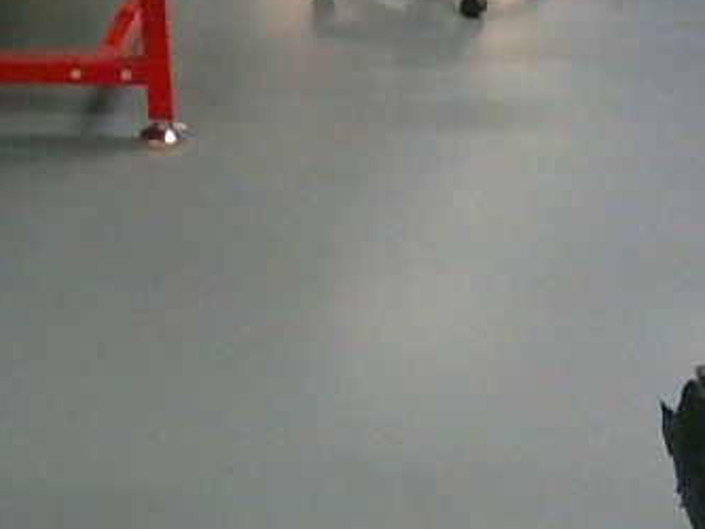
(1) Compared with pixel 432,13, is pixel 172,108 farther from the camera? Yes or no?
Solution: no
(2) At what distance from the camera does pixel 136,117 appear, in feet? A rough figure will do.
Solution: around 5 ft
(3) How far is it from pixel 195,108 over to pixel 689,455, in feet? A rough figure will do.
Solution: around 5 ft
